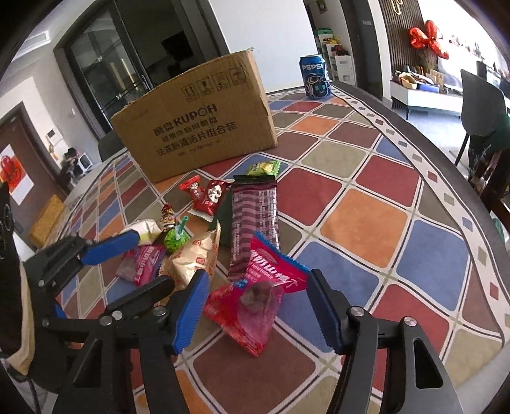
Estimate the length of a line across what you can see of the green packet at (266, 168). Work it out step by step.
Real size ≈ 3.7 cm
Edge pixels: (249, 167), (279, 169)
Apparent size = √((279 − 249)² + (169 − 167)²) = 30 px
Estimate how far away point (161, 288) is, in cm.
11.2
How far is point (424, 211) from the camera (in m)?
0.139
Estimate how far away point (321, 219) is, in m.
0.172
